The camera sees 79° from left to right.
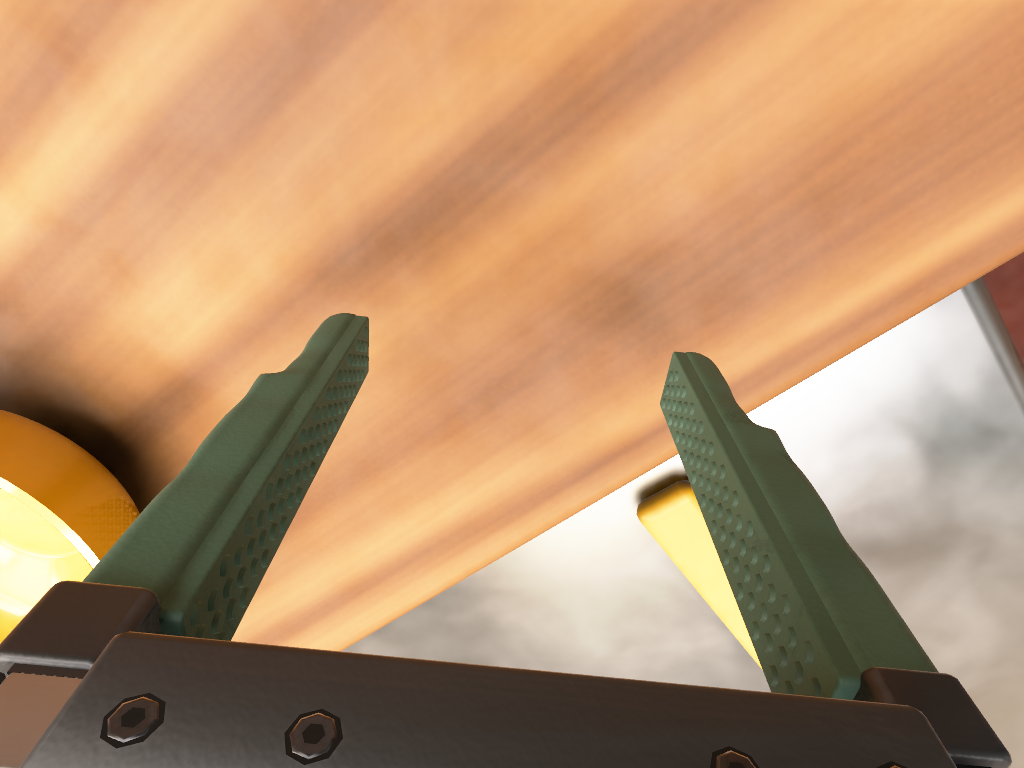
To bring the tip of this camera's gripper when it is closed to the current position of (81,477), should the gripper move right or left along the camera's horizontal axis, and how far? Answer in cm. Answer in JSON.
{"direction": "left", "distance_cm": 13.3}

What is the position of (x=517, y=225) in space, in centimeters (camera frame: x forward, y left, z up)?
(18.1, -0.2, 4.7)

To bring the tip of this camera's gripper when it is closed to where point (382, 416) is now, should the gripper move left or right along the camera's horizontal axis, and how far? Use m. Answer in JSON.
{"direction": "left", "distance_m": 0.046}

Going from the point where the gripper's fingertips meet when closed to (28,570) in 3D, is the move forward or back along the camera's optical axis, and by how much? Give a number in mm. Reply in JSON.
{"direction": "forward", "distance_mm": 68}

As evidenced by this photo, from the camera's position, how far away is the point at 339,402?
0.141 metres

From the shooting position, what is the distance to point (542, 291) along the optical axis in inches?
7.49

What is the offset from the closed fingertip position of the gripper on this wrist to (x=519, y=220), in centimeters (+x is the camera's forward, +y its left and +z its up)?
(1.2, 0.0, 4.2)

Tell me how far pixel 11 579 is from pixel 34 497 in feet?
0.326

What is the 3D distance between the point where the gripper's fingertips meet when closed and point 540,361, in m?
0.034

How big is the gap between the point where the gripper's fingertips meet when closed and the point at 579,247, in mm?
42

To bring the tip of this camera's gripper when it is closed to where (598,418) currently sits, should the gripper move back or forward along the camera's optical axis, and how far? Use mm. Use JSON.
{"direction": "forward", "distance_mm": 43}

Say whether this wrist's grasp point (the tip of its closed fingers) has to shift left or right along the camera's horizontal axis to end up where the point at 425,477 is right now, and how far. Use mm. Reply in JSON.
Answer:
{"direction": "left", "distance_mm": 33}

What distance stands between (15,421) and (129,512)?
43 millimetres

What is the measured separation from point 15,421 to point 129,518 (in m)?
0.044

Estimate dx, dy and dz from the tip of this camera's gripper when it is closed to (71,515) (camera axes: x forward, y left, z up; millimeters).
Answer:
(8, 128, -44)

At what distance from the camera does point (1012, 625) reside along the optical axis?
293mm

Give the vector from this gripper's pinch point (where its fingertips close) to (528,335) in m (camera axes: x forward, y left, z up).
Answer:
(0.029, -0.003, 0.009)

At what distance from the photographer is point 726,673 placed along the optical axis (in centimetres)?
31.3

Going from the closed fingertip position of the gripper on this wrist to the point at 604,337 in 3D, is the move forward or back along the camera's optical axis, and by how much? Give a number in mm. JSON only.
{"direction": "forward", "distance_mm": 29}

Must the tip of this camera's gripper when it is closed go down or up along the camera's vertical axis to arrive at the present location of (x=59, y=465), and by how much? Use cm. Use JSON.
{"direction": "down", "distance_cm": 3.1}
